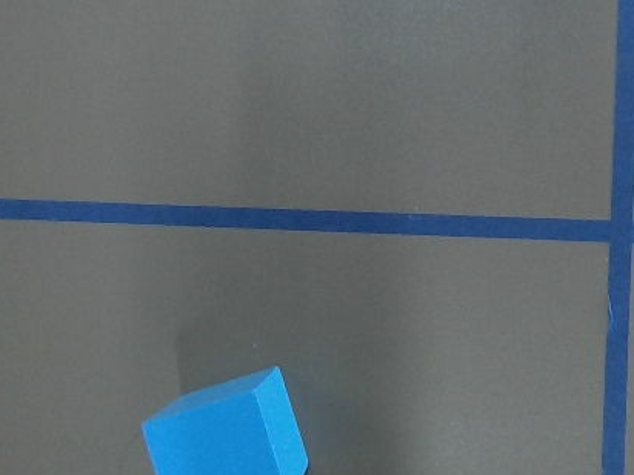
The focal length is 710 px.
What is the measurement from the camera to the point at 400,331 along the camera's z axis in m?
0.329

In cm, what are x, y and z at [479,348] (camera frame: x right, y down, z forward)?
(7.5, 5.1, 32.4)

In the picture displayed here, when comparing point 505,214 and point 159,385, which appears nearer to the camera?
point 505,214

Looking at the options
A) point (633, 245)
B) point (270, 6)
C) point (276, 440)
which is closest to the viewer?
point (276, 440)

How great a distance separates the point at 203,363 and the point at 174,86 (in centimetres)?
13.3

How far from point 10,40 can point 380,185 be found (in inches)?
7.69

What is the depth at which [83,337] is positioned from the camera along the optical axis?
352 millimetres

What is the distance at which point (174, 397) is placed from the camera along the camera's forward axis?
34.6 cm

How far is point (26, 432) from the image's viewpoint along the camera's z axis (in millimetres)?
357

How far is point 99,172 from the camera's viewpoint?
35.0cm

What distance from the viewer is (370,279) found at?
0.331 metres

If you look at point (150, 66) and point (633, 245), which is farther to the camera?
point (150, 66)

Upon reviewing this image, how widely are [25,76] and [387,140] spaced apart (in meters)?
0.180

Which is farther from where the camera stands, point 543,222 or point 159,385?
point 159,385

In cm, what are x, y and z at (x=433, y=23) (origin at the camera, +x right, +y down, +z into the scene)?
(5.4, -9.9, 32.4)

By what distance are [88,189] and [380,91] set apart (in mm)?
149

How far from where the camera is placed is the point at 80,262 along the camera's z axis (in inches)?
13.85

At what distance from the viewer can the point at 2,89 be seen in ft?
1.168

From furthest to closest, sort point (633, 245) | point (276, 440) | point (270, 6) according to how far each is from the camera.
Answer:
point (270, 6)
point (633, 245)
point (276, 440)

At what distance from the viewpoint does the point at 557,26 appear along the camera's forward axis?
0.315 m

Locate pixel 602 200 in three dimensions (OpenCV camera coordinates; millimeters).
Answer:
(129, -17, 314)

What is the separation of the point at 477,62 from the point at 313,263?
12.1cm

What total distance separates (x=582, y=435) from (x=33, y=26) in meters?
0.325
